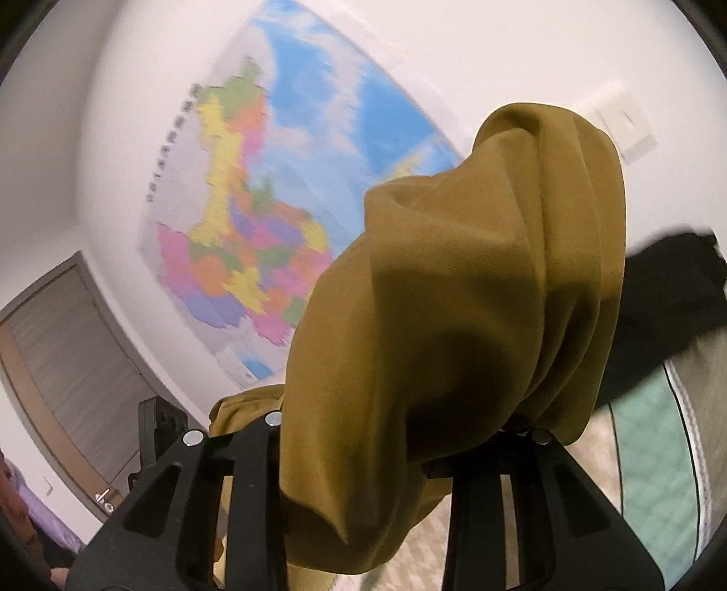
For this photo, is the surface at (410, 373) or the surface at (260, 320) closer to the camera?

The surface at (410, 373)

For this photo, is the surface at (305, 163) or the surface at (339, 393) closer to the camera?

The surface at (339, 393)

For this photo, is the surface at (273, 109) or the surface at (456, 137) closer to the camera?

The surface at (456, 137)

